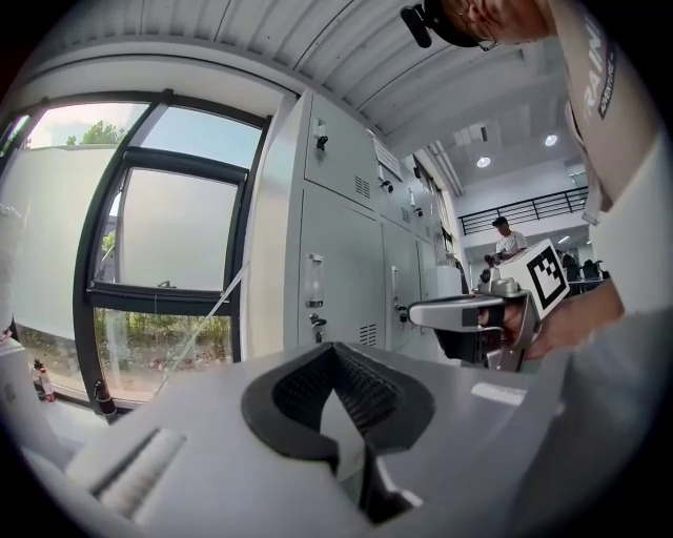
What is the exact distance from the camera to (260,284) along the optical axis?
1.357ft

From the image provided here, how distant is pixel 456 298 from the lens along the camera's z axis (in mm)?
184

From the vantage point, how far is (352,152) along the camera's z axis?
471 millimetres

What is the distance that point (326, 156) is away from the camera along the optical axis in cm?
38.9

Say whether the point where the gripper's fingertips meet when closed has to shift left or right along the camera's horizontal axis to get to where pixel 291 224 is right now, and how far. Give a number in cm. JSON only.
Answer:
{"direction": "left", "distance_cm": 9.3}

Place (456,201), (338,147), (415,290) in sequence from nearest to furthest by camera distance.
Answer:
1. (338,147)
2. (415,290)
3. (456,201)

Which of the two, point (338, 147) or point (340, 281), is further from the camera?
point (338, 147)

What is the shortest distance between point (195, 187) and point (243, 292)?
77.0 centimetres

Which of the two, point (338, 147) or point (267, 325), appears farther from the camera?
point (338, 147)

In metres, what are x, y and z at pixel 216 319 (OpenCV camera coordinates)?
(-0.677, 0.303, 0.760)

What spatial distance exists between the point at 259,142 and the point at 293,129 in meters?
0.882

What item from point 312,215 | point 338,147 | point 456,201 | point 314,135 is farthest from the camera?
point 456,201

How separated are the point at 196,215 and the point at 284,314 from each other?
0.964m

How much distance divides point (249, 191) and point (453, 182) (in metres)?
7.021

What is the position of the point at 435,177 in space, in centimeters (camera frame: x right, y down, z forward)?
(354.2, -316.2, 458.5)

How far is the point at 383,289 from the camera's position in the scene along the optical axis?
1.527ft

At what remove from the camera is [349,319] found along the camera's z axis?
1.204 ft

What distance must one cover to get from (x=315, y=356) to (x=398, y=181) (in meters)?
0.802

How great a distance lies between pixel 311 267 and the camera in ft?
1.045

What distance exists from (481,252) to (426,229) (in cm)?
701.1

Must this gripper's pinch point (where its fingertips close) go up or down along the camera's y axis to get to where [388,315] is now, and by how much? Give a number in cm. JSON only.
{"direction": "down", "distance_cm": 9.7}

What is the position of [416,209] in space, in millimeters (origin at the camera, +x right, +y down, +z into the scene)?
(410, -287, 717)

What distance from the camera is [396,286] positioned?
0.514 meters

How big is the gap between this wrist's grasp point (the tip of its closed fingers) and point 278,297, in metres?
0.218

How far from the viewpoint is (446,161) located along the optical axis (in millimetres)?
3998

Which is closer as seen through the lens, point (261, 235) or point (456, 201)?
point (261, 235)

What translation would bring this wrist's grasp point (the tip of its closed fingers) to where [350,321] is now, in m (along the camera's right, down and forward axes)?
(0.030, 0.077, 0.259)
